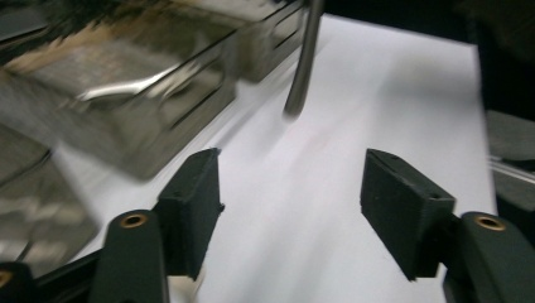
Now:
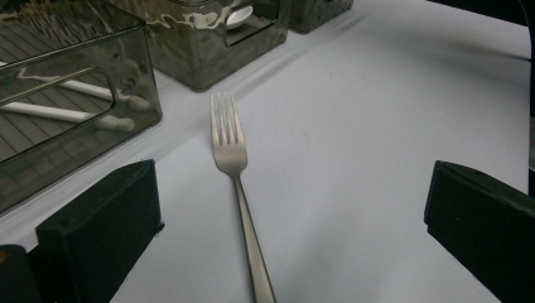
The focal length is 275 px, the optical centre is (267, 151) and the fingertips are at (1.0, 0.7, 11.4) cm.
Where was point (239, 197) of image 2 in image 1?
out of view
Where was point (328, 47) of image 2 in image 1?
[281, 98]
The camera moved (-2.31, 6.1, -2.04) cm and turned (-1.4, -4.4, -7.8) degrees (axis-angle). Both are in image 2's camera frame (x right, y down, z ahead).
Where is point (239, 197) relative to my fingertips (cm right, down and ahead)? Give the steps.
Match in image 1: out of view, so can't triangulate
Estimated depth ≈ 17.7 cm
Right of the camera = (x − centre x) × depth ÷ focal length = (239 − 267) × 17.7 ÷ 275 = -1.8 cm
Down from the camera = (y − centre y) × depth ÷ focal length = (197 − 151) × 17.7 ÷ 275 = 3.0 cm
From the fingertips = (right, down, depth) − fingertips = (-1.8, 3.0, 17.7) − (1.0, 0.7, 11.4) = (-2.8, 2.3, 6.3) cm
Between the fingers? no
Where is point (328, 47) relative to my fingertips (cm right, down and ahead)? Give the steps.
Match in image 1: (281, 98)
Lens distortion: small
Corrected for the turn = (281, 98) rotated by (1.4, 4.4, 7.8) degrees = (310, 94)
Shift in y = 94 − 47 = 47 px
Pixels from centre = 94 − 151 = -57 px
Depth = (focal length × move down − pixels from centre × move ahead) ÷ shift = (275 × 6.1 − (-57) × (-2.04)) ÷ 47 = (1677.5 − 116.28) ÷ 47 = 1561.22 ÷ 47 = 33.2 cm
Right of the camera = (x − centre x) × depth ÷ focal length = (328 − 267) × 33.2 ÷ 275 = 7.4 cm
Down from the camera = (y − centre y) × depth ÷ focal length = (47 − 151) × 33.2 ÷ 275 = -12.6 cm
From the fingertips = (right, down, depth) − fingertips = (7.4, -12.6, 33.2) − (1.0, 0.7, 11.4) = (6.4, -13.3, 21.8) cm
Between the fingers? no
